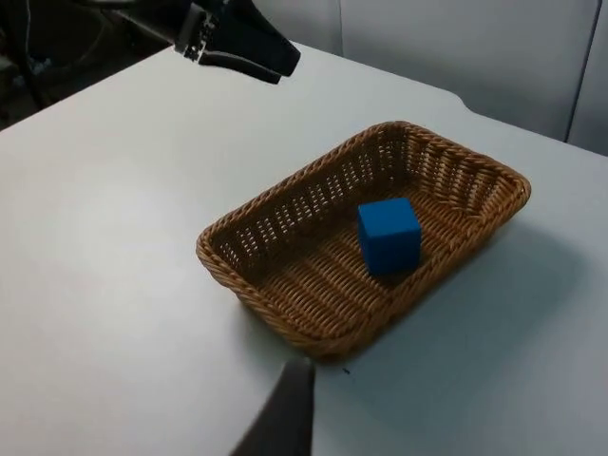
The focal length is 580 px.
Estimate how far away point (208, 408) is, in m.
0.48
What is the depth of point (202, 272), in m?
0.60
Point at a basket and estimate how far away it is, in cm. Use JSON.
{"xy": [276, 328], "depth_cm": 45.8}
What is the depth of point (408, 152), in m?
0.65
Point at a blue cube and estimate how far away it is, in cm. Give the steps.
Location: (389, 235)
Endpoints: (383, 201), (397, 271)
Size in the image = sqrt((397 - 383)^2 + (271 - 201)^2) = 71 px
Physical size ≈ 7.0 cm
Depth = focal length * physical size / size in the image = 580 * 7.0 / 71 = 57.2 cm
